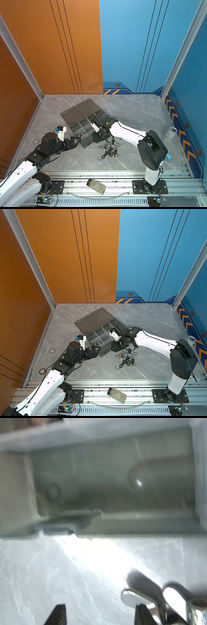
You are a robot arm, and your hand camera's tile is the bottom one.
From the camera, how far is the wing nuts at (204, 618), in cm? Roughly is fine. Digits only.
15
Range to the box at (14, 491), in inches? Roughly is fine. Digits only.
6
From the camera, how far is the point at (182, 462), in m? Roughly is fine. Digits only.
0.14
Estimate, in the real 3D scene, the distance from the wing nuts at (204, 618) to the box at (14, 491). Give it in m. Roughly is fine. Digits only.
0.17
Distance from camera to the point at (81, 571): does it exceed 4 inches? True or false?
true
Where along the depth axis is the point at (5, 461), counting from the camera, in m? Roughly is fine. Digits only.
0.15
